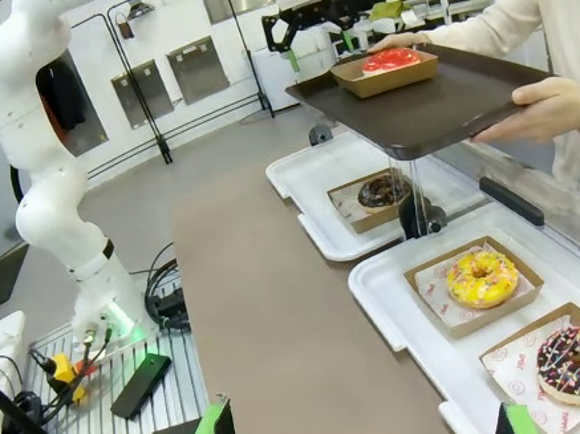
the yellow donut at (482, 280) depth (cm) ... 60.3
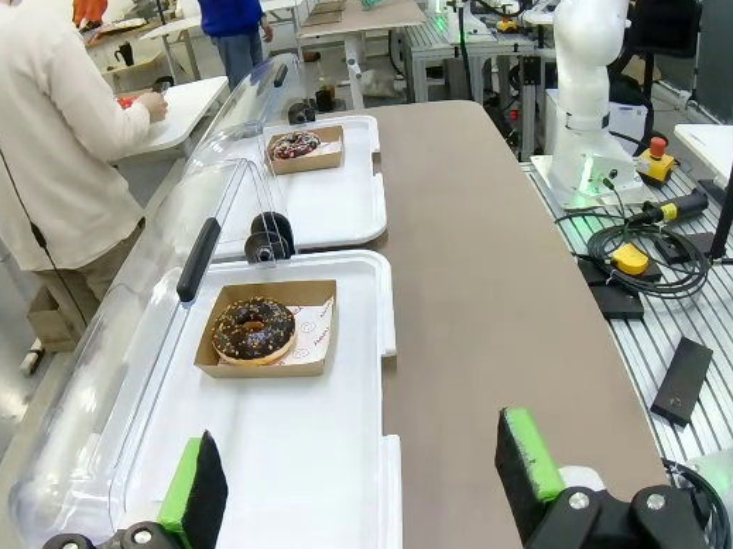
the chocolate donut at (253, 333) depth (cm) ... 55.2
